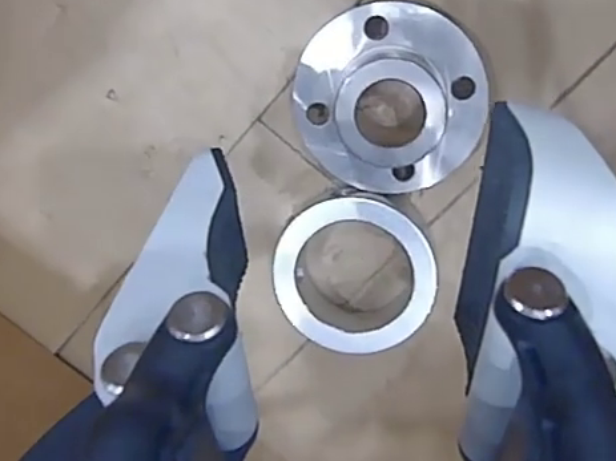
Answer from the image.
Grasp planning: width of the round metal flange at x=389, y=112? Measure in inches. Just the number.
2.3
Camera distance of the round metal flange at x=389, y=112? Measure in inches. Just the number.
7.8
